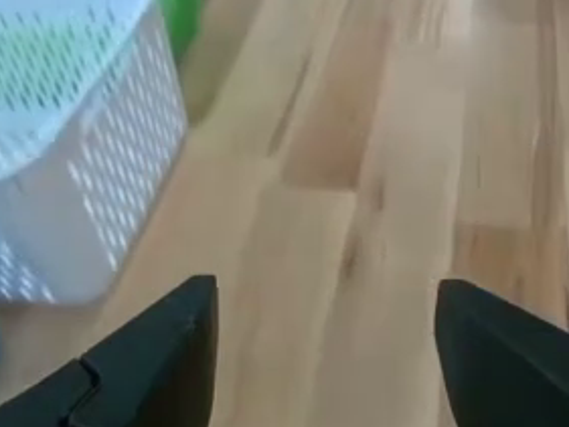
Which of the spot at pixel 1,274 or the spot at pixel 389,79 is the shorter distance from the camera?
The spot at pixel 1,274.
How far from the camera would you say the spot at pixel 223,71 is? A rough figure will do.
391 mm.
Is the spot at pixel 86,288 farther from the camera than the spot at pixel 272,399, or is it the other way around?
The spot at pixel 86,288.
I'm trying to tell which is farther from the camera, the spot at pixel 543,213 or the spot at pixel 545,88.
The spot at pixel 545,88.
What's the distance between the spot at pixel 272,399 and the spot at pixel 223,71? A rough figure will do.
219 mm.
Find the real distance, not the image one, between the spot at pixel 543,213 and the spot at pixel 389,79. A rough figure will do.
121 mm.
